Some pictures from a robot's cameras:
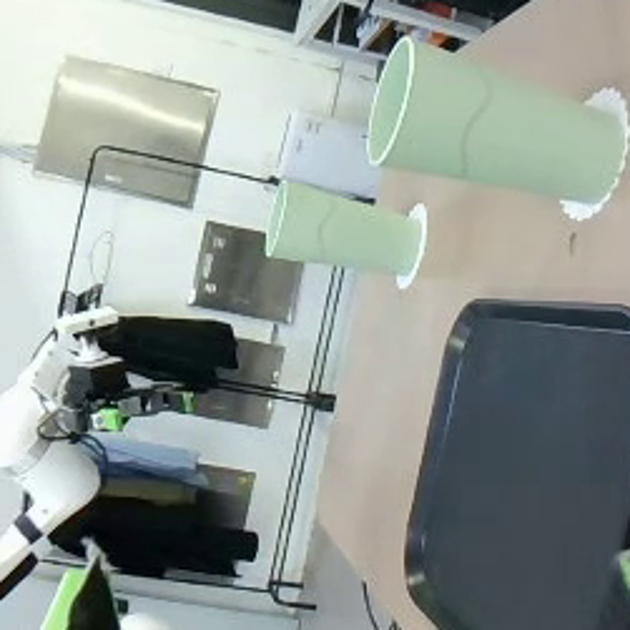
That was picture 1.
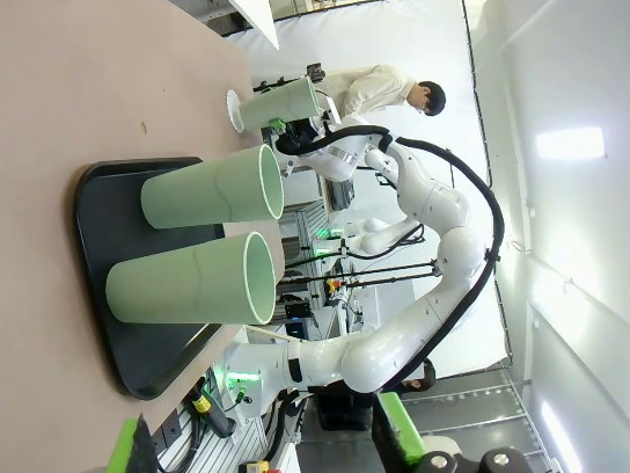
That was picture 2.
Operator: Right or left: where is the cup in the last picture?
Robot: left
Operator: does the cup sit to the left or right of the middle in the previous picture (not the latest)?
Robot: right
